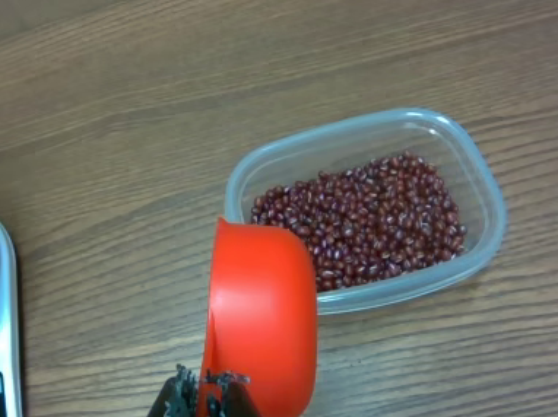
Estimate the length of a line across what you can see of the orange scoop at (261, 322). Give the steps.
True size ≈ 2.7 cm
Edges: (209, 318), (315, 328)
Size in the image = √((315 − 209)² + (328 − 318)²) = 106 px
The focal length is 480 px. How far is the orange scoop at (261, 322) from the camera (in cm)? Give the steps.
Distance from the camera = focal length × true size / size in the image = 480 × 2.7 / 106 = 12.2 cm
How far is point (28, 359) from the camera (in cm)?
36.1
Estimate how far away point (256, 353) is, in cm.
11.1
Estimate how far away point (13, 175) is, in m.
0.436
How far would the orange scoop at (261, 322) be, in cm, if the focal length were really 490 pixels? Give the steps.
Distance from the camera = focal length × true size / size in the image = 490 × 2.7 / 106 = 12.5 cm
